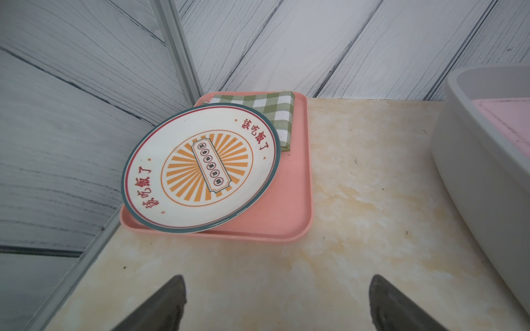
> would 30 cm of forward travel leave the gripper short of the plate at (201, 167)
nope
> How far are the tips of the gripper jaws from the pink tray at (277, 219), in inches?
4.4
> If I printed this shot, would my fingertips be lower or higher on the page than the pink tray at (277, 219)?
lower
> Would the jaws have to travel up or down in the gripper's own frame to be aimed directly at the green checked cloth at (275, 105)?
up
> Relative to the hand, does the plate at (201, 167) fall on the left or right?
left
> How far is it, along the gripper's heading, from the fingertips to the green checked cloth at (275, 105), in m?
0.287
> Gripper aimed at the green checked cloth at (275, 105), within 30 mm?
nope
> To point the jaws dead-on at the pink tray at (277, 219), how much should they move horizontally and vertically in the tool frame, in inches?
right: 0.3, down: 1.9
